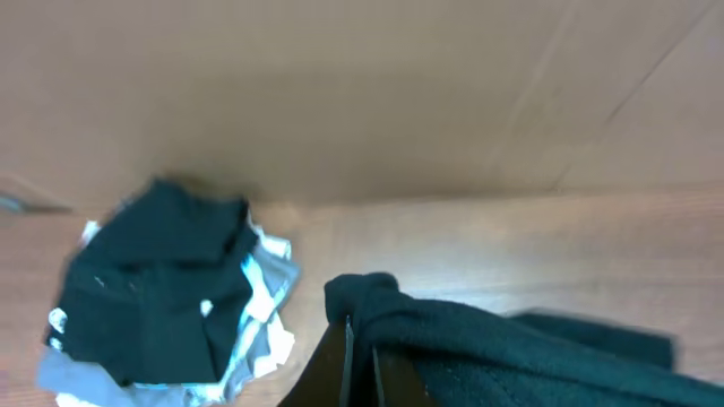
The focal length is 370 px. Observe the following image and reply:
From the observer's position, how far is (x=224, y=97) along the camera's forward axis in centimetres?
39.3

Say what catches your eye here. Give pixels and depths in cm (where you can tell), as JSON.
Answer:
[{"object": "dark greenish-black cloth garment", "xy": [509, 351]}, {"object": "plain tan back panel", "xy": [341, 91], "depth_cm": 39.3}]

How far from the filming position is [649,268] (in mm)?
564

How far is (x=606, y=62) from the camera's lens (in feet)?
1.237

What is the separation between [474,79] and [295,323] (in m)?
0.397

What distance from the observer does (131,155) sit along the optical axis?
0.480 metres

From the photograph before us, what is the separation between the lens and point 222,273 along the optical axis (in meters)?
0.412

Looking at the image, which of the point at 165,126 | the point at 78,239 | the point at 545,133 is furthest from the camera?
the point at 78,239

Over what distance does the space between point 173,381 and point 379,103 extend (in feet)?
1.220

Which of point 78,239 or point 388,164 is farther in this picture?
point 78,239

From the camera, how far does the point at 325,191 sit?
59.6 centimetres

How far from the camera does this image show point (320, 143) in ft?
1.561

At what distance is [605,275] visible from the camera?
0.560 metres

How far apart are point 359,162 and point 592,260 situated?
1.301 feet

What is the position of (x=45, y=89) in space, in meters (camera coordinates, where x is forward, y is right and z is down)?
(0.369, -0.323, -0.116)

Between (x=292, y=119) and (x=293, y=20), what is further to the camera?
(x=292, y=119)

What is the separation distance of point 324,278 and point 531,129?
0.358m

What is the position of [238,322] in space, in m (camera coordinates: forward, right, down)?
(0.419, -0.144, 0.135)
